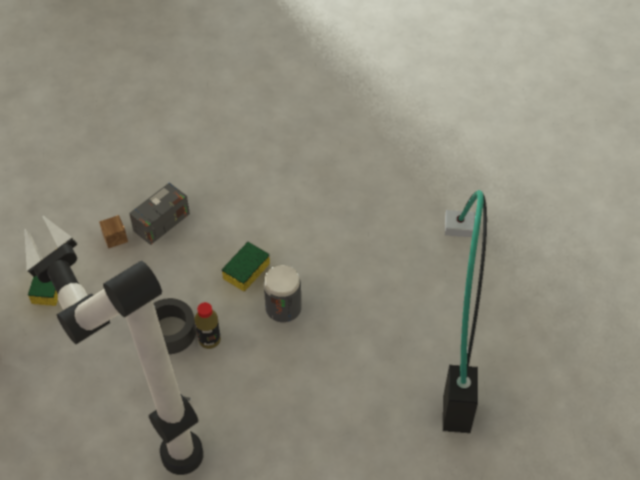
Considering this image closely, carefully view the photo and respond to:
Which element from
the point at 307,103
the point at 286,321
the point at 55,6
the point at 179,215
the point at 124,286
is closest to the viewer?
the point at 124,286

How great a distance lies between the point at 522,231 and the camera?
239.3cm

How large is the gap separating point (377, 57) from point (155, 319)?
1265 millimetres

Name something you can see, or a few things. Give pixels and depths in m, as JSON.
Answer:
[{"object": "jar", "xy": [282, 293], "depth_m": 2.158}, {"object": "sponge", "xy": [246, 266], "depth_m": 2.290}]

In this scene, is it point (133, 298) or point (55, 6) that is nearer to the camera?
point (133, 298)

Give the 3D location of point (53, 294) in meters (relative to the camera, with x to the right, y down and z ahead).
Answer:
(-0.567, 0.116, 2.246)

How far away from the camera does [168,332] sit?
2.233 m

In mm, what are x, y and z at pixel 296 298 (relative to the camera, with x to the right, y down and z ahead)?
(-49, 122, 2191)

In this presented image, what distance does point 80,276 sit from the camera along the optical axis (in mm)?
2319

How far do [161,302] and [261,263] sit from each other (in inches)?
9.20

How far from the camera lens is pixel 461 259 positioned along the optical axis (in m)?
2.346

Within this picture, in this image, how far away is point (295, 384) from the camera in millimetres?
2158

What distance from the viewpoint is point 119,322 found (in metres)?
2.248

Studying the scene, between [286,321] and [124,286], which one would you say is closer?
[124,286]

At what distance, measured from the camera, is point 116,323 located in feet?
7.370

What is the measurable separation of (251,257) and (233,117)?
1.509 ft

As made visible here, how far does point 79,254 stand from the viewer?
235.5cm

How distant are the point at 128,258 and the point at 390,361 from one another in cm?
63.1
